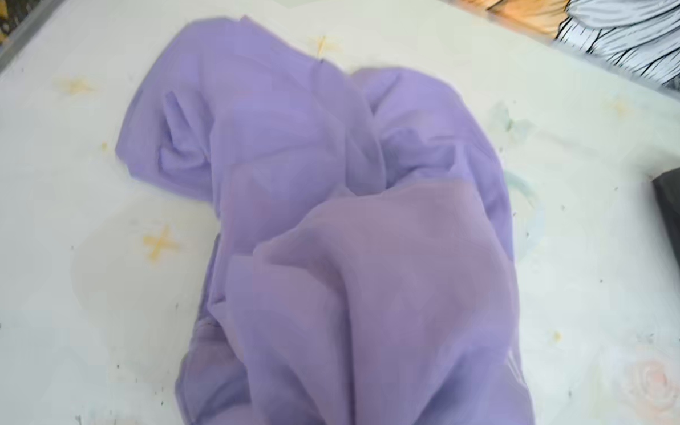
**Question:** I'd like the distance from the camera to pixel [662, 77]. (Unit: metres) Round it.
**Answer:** 0.46

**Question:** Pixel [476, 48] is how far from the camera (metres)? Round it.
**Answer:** 0.40

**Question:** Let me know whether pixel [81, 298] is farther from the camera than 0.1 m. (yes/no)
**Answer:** Yes

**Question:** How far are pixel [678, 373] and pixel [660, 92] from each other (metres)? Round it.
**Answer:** 0.32

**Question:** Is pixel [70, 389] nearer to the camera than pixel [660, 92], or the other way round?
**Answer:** pixel [70, 389]

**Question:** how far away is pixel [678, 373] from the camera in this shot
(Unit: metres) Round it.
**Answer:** 0.29

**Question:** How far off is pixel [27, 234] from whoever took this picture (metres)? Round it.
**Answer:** 0.26

